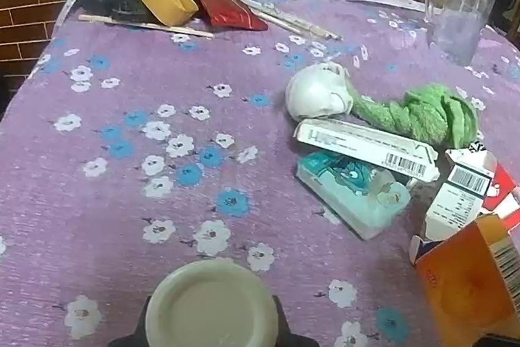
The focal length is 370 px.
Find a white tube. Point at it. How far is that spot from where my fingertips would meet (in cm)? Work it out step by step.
Where the fingertips would meet: at (213, 306), depth ≈ 13.1 cm
White tube: at (211, 332), depth ≈ 7.7 cm
Forward = object depth - fingertip depth = 7.7 - 13.1 = -5.4 cm
Right of the fingertips ≈ 0.0 cm
Down from the fingertips ≈ -0.8 cm
Total distance = √(forward² + right² + down²) = √((-5.4)² + 0.0² + (-0.8)²) = 5.5 cm
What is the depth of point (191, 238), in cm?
24.0
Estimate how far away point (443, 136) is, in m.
0.297
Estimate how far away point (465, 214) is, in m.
0.215
